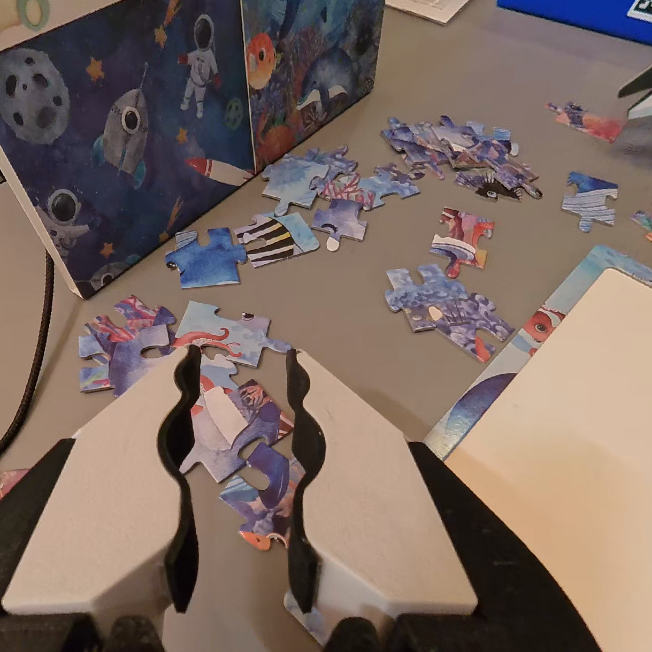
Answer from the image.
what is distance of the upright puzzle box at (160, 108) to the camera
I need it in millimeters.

228

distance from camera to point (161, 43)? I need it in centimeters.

21.7

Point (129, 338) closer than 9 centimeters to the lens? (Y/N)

N

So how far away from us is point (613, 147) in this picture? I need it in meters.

0.403

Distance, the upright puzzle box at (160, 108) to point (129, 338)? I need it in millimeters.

116

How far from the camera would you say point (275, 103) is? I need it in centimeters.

30.5

